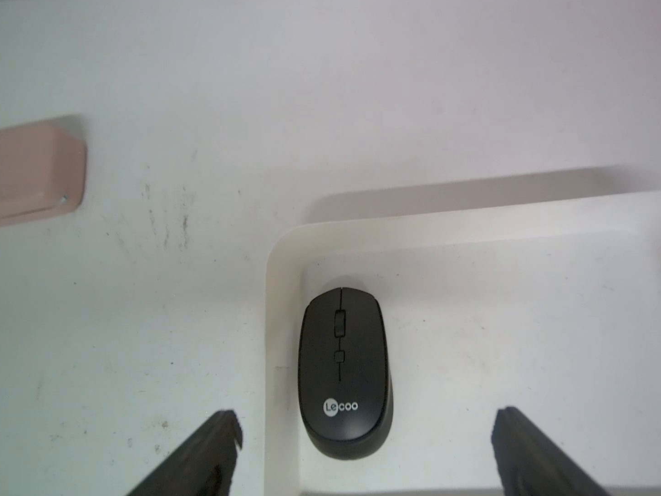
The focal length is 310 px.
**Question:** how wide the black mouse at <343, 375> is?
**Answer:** Around 2.2in, I'd say.

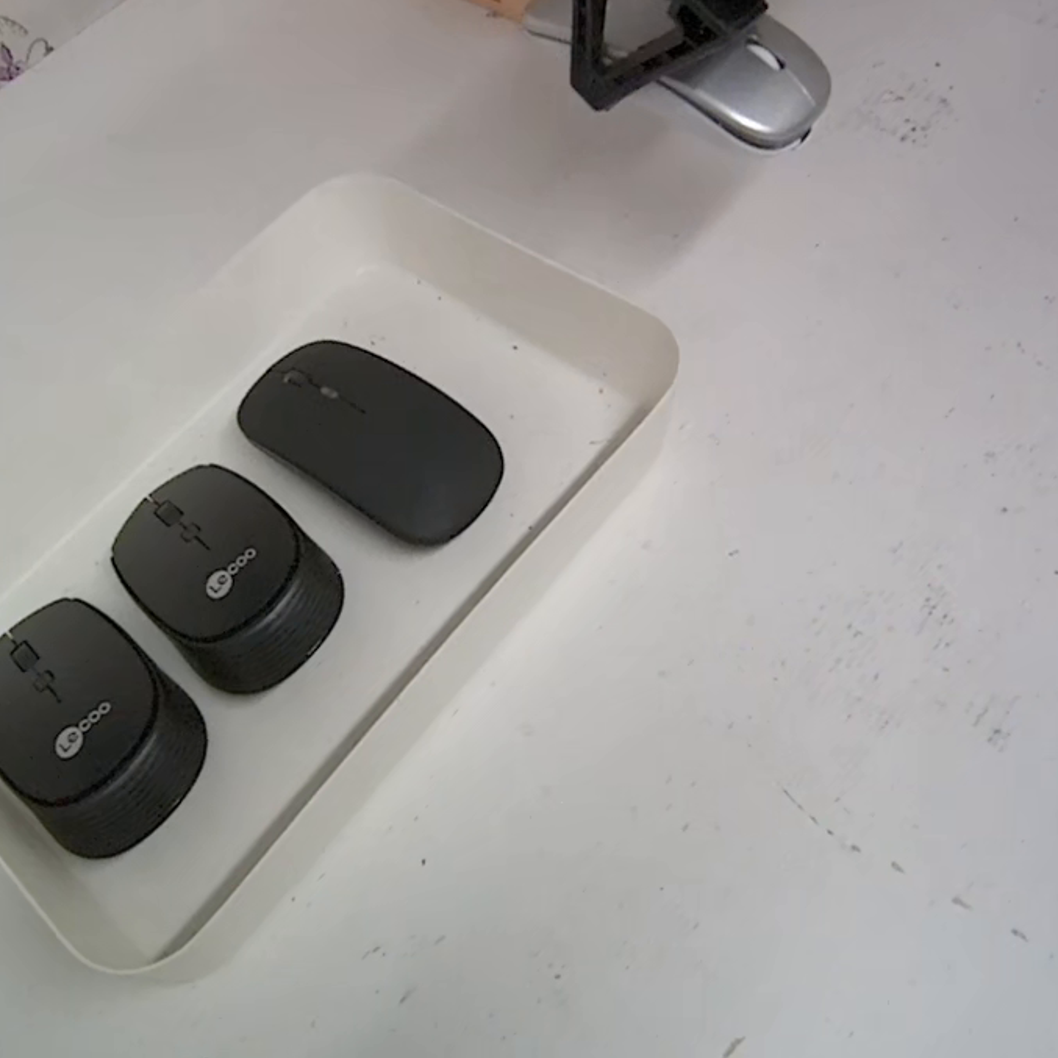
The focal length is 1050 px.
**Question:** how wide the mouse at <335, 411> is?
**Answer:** Around 2.2in, I'd say.

